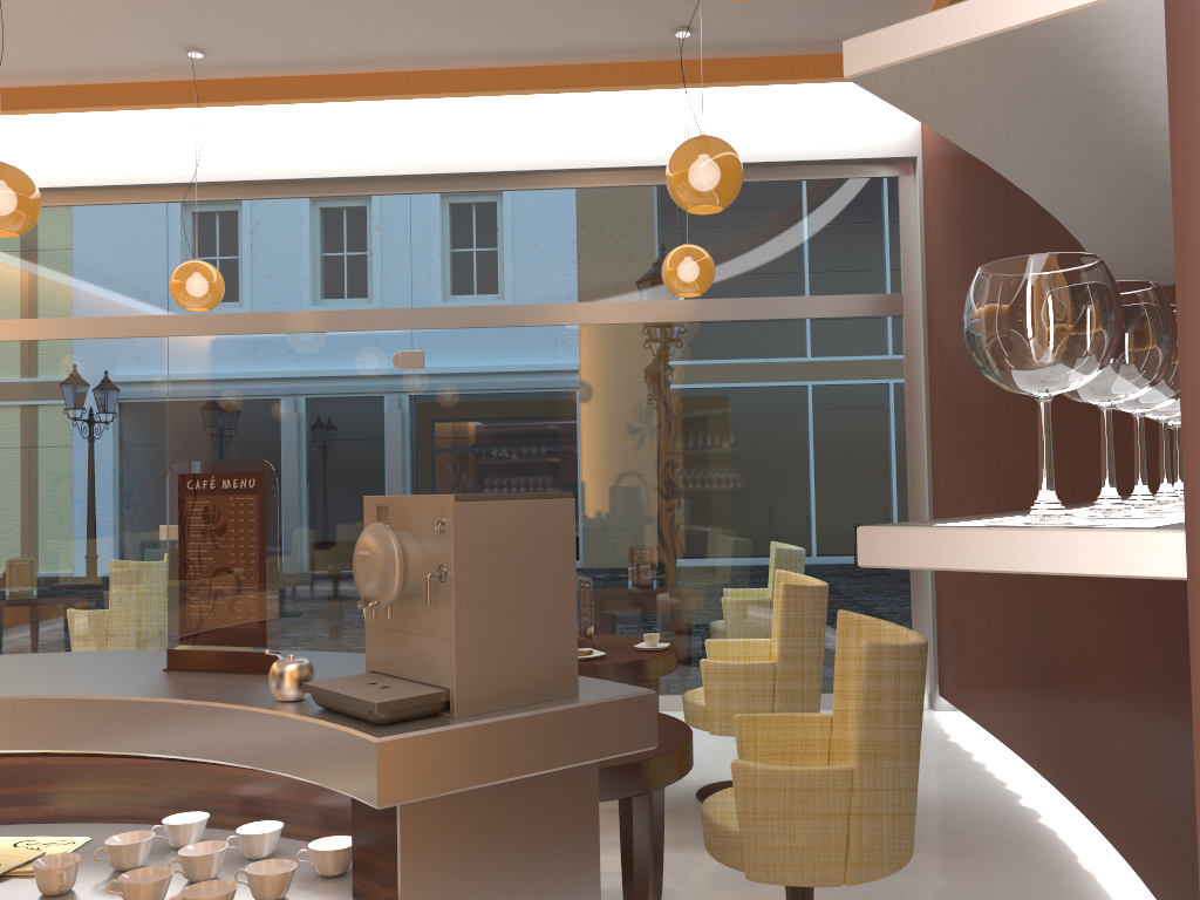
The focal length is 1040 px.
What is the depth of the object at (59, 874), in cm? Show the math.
Opposite edges: (33, 872), (77, 872)
Actual size ≈ 7.0 cm
Size in the image = 77 − 33 = 44 px
Distance = focal length × actual size ÷ size in the image = 1040 × 7.0 ÷ 44 = 165.5 cm
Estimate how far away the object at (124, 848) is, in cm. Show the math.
Opposite edges: (94, 853), (155, 835)
Actual size ≈ 10.8 cm
Size in the image = √((155 − 94)² + (853 − 835)²) = 64 px
Distance = focal length × actual size ÷ size in the image = 1040 × 10.8 ÷ 64 = 175.5 cm
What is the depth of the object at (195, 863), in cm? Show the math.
Opposite edges: (170, 861), (226, 849)
Actual size ≈ 9.4 cm
Size in the image = √((226 − 170)² + (861 − 849)²) = 57 px
Distance = focal length × actual size ÷ size in the image = 1040 × 9.4 ÷ 57 = 171.5 cm
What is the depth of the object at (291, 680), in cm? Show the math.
Opposite edges: (292, 654), (292, 701)
Actual size ≈ 8.0 cm
Size in the image = 701 − 654 = 47 px
Distance = focal length × actual size ÷ size in the image = 1040 × 8.0 ÷ 47 = 177.0 cm
